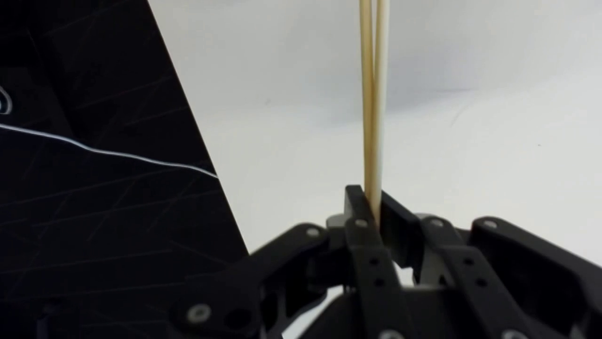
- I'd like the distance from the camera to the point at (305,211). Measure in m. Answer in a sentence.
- The range from the camera to the point at (305,211) is 0.274 m.
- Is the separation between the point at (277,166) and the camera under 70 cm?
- Yes
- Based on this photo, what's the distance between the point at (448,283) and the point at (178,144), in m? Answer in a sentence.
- The distance separating the point at (448,283) and the point at (178,144) is roughly 1.143 m.
